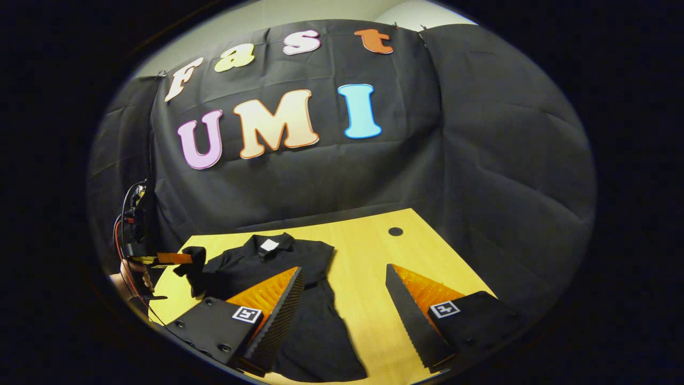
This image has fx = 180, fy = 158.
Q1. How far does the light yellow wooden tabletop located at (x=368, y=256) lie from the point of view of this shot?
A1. Roughly 20.0 inches.

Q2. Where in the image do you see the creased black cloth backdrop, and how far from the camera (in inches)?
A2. (x=331, y=176), 31.1 inches

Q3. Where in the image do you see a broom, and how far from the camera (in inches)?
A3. Not visible.

